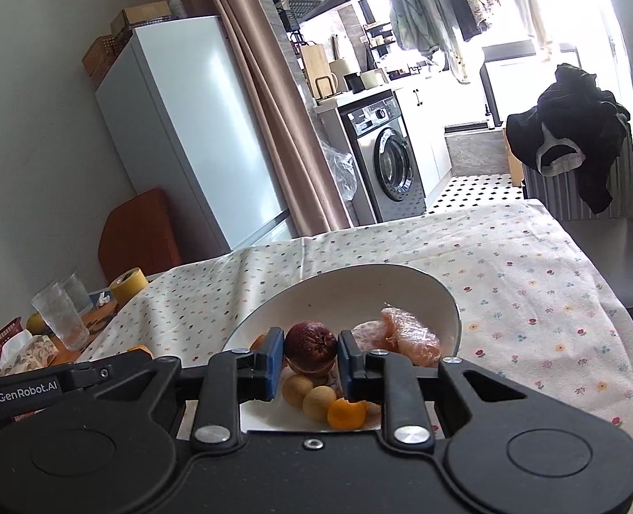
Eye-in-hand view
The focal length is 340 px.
Looking at this photo, what's the depth of the spot at (97,358)?
(a) 41.5 centimetres
(b) 62.4 centimetres
(c) 93.6 centimetres
(d) 27.7 centimetres
a
depth of the spot at (186,391)
(a) 8.7 centimetres
(b) 17.4 centimetres
a
Need depth of the spot at (538,336) from the camera.
(a) 21.4 centimetres
(b) 11.8 centimetres
a
So how far away from us is the spot at (49,275) in this picture?
(a) 182.0 centimetres
(b) 104.0 centimetres
b
What's the distance from my viewpoint to the spot at (142,254)?
(a) 181.0 centimetres
(b) 71.6 centimetres
(c) 113.8 centimetres
(d) 287.8 centimetres
c
What depth would a depth sensor at the camera report for the spot at (99,113)?
(a) 115.5 centimetres
(b) 81.2 centimetres
a
Find the real distance, not the image one, between the spot at (142,254) and the spot at (49,199).
(a) 173.8 centimetres
(b) 48.9 centimetres
(c) 92.2 centimetres
(d) 327.8 centimetres
b
